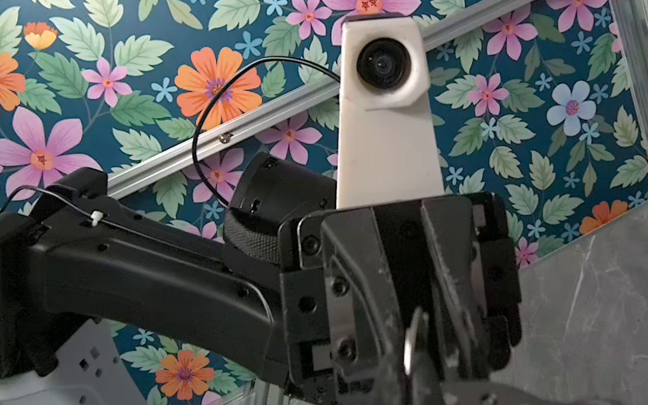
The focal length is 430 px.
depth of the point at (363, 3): 60.8 cm
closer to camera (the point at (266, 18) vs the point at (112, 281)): the point at (112, 281)
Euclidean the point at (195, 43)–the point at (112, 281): 42.3 cm
